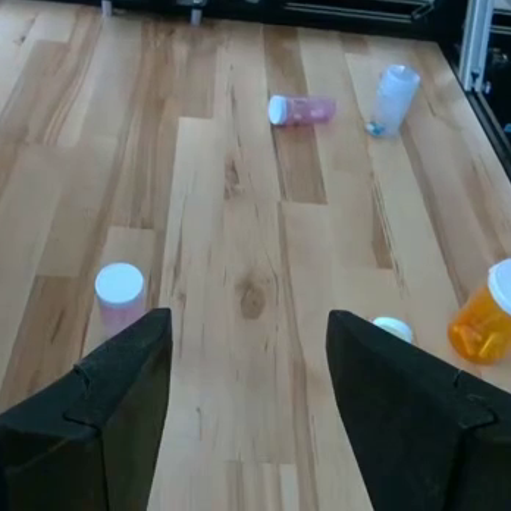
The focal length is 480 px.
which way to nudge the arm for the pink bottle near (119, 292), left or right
Should be left.
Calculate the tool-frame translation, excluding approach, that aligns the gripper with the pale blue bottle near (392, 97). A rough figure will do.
Shift 15 cm to the right and 4 cm up.
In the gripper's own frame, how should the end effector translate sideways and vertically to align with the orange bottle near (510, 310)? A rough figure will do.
The alignment correction needed for the orange bottle near (510, 310) in the gripper's own frame is 16 cm to the right and 7 cm down.
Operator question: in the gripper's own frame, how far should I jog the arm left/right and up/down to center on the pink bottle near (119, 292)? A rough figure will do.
The in-plane displacement from the gripper axis to the pink bottle near (119, 292) amounts to 6 cm to the left and 5 cm down.
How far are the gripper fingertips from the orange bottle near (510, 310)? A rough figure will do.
23 cm, roughly.
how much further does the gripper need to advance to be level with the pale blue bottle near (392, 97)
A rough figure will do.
36 cm in the pointing direction.
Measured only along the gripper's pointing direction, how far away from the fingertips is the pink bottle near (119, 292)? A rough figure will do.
Approximately 14 cm.
